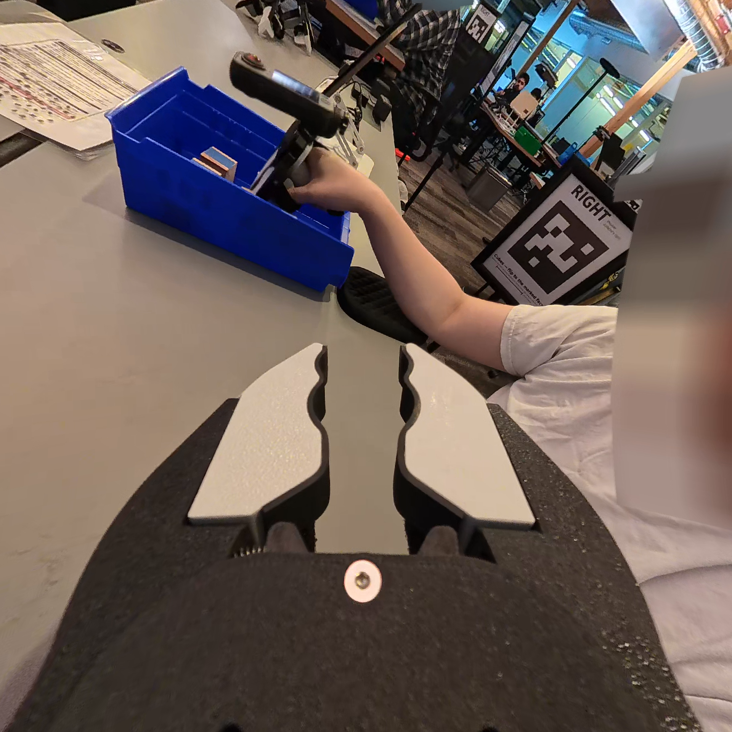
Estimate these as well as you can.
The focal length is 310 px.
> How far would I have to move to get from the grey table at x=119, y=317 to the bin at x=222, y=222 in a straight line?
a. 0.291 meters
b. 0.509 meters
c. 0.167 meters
c.
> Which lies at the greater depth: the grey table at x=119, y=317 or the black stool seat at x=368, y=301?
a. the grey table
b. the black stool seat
b.
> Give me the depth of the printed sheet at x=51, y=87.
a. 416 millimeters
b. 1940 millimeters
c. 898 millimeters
a.
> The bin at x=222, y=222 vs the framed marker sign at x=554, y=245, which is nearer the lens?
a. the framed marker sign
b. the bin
b.
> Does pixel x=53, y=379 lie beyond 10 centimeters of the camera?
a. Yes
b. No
a.
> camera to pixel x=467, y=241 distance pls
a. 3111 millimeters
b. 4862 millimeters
a.
